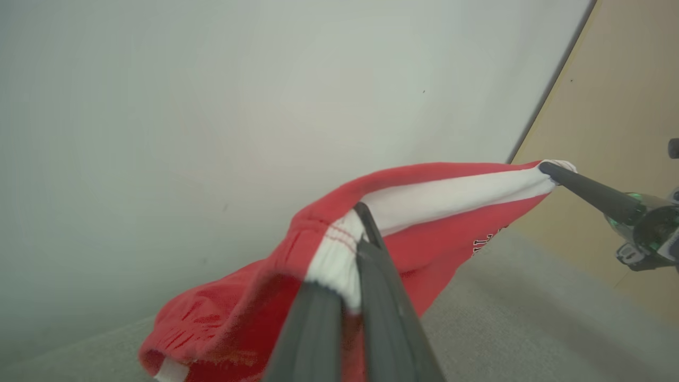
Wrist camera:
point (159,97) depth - 24.7 cm
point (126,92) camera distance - 22.8 cm
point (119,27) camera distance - 20.6 cm
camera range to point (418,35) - 45.1 cm
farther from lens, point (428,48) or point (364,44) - Point (428,48)
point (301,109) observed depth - 36.0 cm
